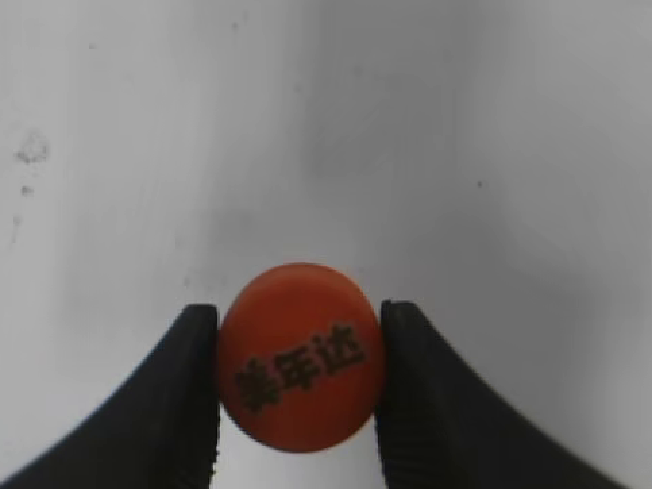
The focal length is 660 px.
Q: Is the cap near [299, 377] nearer to the camera than the desk near [77, 80], or the other way round?
A: cap
Q: What's the actual width across the cap near [299, 377] (centimetres)? No need to be exact. Number only.
A: 3
